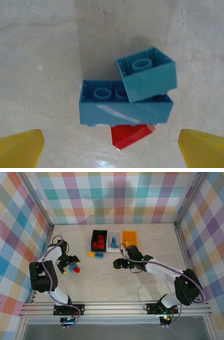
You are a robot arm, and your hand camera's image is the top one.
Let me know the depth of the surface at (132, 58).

I'd estimate 10.4 centimetres.

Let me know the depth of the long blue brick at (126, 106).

I'd estimate 9.0 centimetres.

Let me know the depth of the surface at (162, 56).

I'd estimate 8.8 centimetres.

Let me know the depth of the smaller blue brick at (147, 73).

I'd estimate 7.9 centimetres.

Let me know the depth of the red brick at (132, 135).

I'd estimate 10.5 centimetres.

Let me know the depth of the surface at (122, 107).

I'd estimate 9.0 centimetres.

